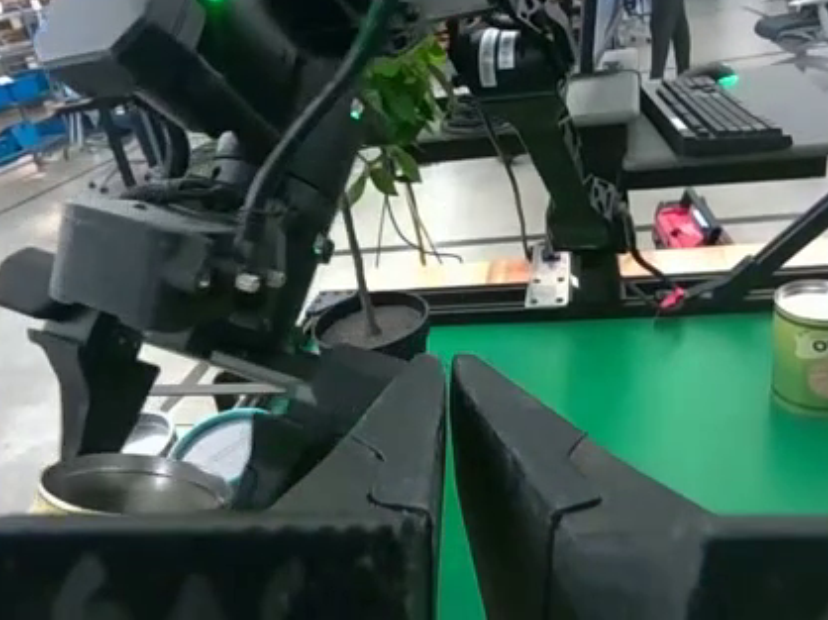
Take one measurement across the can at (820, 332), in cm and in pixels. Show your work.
Actual size ≈ 11.2 cm
Edge pixels: (815, 411), (824, 283)
Size in the image = √((824 − 815)² + (411 − 283)²) = 128 px
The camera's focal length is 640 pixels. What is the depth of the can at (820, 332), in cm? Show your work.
Distance = focal length × actual size ÷ size in the image = 640 × 11.2 ÷ 128 = 56.0 cm
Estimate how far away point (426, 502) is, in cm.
6.0
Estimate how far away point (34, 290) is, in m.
0.255
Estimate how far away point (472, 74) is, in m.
0.509
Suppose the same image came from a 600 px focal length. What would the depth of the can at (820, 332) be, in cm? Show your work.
Distance = focal length × actual size ÷ size in the image = 600 × 11.2 ÷ 128 = 52.5 cm
